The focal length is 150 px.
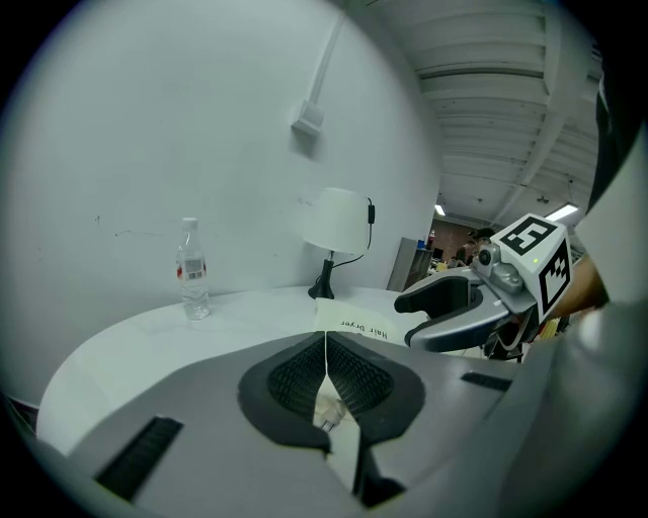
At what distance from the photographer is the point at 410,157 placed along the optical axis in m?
0.910

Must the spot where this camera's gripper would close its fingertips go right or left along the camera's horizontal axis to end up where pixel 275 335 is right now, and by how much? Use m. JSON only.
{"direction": "left", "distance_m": 0.120}

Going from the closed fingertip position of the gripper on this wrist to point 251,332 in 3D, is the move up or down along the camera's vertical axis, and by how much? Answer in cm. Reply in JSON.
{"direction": "down", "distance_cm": 11.6}

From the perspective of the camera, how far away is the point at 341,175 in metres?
0.570

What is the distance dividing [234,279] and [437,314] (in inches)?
19.70

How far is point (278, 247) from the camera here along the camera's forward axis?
49.9 cm

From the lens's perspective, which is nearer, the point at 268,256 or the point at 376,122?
the point at 268,256

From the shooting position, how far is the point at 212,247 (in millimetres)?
360

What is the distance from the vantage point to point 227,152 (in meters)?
0.305

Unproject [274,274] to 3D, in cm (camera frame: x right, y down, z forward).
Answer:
(-17.3, 5.7, 51.9)

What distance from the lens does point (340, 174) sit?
566mm

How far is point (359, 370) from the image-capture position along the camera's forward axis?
0.218 feet

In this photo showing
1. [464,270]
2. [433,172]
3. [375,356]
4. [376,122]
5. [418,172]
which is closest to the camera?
[375,356]

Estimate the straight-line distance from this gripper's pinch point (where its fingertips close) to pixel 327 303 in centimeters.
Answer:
28.5

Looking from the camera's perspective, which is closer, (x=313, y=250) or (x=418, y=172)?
(x=313, y=250)

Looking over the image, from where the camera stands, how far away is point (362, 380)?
0.064 m

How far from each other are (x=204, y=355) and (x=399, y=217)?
4.006ft

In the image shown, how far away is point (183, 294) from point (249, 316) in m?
0.167

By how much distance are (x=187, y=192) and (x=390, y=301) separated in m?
0.784

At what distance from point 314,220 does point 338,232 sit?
85 mm

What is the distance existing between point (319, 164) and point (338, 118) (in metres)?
0.220

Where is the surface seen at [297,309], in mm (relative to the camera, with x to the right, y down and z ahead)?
(-82, 153, 443)

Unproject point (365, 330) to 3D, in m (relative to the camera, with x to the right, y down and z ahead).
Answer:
(0.089, 0.157, 0.309)

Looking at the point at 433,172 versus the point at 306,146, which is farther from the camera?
the point at 433,172

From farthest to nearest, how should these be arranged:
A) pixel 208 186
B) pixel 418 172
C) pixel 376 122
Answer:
pixel 418 172 → pixel 376 122 → pixel 208 186

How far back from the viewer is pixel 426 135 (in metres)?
1.032

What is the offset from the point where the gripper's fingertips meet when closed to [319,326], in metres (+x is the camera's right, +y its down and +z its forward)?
(-0.018, 0.085, 0.186)
